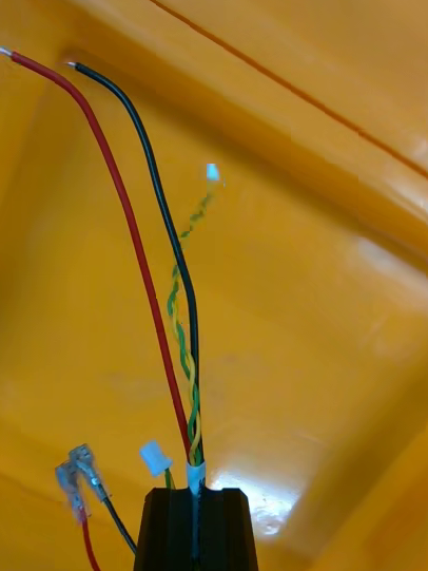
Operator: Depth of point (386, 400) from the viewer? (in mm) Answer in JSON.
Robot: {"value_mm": 274}
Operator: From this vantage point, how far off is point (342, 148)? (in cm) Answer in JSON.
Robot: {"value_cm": 16.9}
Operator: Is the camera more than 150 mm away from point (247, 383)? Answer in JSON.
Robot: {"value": true}
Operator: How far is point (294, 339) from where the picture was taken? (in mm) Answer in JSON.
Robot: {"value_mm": 260}
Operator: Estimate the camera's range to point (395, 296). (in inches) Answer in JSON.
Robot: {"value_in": 10.1}
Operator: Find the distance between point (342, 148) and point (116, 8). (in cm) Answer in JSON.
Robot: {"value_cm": 10.0}
